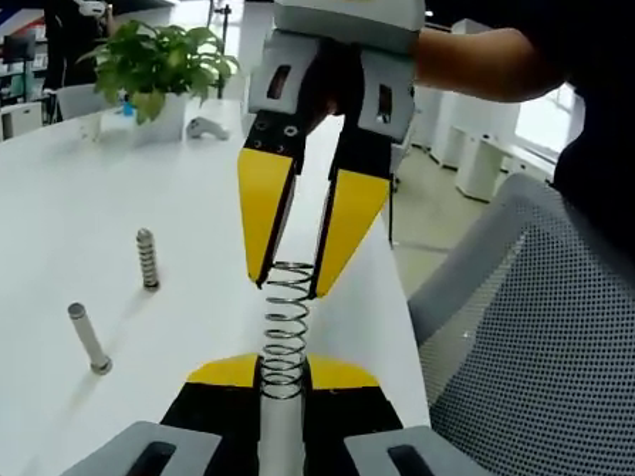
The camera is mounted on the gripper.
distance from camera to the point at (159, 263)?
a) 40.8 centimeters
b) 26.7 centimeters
b)

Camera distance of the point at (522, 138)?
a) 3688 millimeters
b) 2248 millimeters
a)

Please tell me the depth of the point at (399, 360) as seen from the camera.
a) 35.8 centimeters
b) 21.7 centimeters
b)

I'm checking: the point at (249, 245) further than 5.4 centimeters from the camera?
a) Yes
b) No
a)

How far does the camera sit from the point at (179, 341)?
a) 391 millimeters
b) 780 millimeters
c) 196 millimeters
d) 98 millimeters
c)

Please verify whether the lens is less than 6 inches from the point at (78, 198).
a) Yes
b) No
b)

